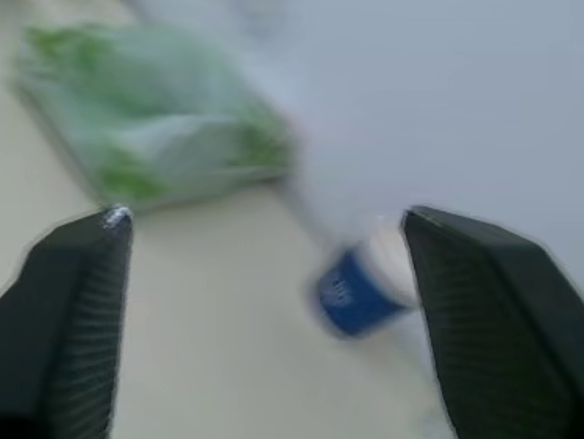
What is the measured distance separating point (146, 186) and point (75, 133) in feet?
0.20

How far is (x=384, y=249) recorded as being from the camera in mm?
496

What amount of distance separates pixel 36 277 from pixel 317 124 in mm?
545

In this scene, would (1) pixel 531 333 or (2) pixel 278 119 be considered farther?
(2) pixel 278 119

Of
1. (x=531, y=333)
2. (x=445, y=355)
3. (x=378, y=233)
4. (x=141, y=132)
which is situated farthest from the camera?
(x=378, y=233)

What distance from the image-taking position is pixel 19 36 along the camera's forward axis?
0.46 m

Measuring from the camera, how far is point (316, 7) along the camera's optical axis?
0.58 m

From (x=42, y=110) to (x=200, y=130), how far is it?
115 mm

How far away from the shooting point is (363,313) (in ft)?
1.62

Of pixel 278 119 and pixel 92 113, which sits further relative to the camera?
pixel 278 119

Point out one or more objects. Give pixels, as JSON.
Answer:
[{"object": "pale green plastic bag", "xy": [150, 111]}]

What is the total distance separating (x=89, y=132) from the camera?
1.329 ft

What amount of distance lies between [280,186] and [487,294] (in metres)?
0.54

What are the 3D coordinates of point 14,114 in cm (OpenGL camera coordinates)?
(-19.5, 7.3, -40.6)

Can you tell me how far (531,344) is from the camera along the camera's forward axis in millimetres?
70

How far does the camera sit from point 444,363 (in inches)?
3.74

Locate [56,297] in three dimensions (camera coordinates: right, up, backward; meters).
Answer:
(-0.027, -0.009, -0.068)

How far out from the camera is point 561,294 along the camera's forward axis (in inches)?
2.96
